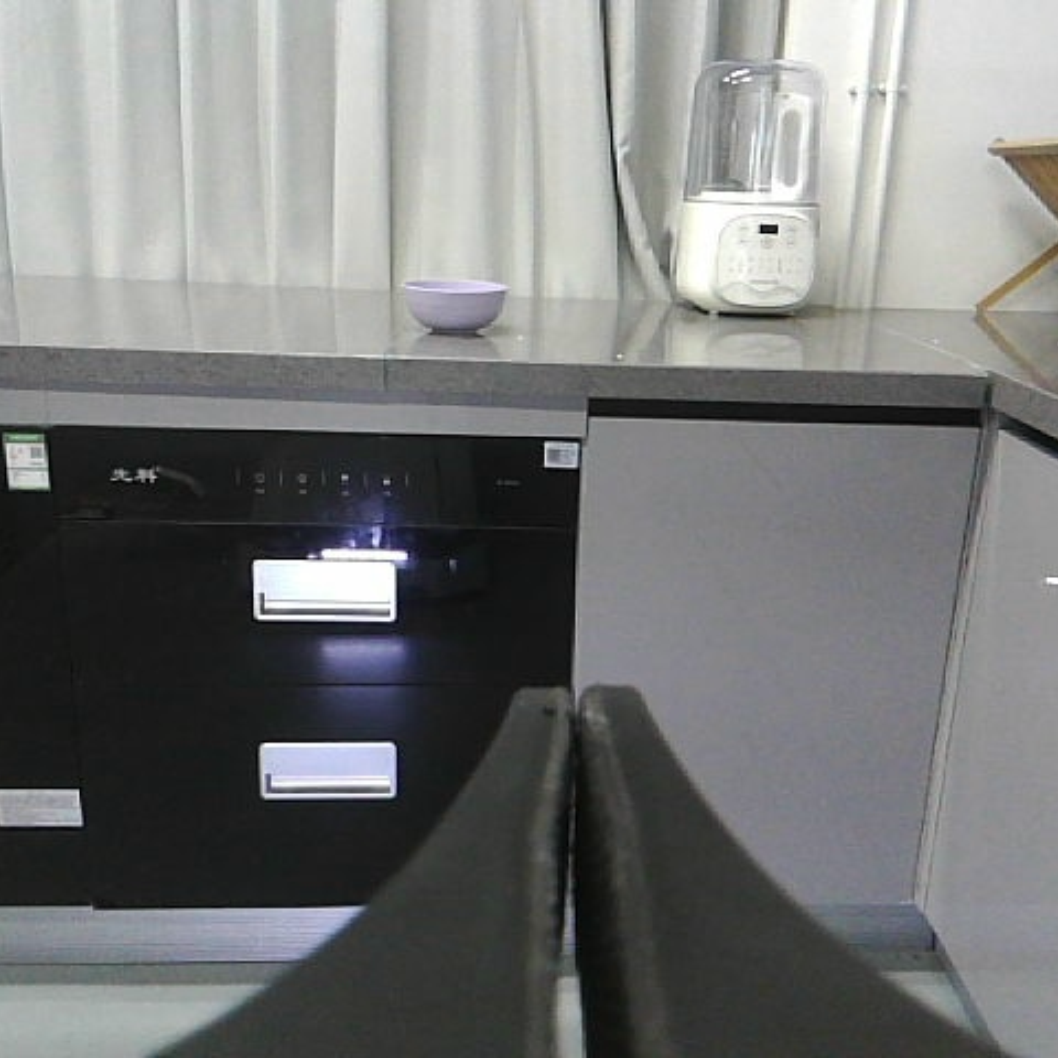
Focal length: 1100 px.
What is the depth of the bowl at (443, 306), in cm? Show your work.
Actual size ≈ 11.6 cm
Opposite edges: (406, 306), (501, 306)
Apparent size = 501 - 406 = 95 px
Distance = focal length * actual size / apparent size = 1100 * 11.6 / 95 = 134.3 cm
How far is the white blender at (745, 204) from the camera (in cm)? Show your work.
Actual size ≈ 36.4 cm
Opposite edges: (742, 310), (751, 61)
Apparent size = sqrt((751 - 742)^2 + (310 - 61)^2) = 249 px
Distance = focal length * actual size / apparent size = 1100 * 36.4 / 249 = 160.8 cm
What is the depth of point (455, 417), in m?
1.236
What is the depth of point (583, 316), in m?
1.597
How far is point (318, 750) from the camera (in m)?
1.355
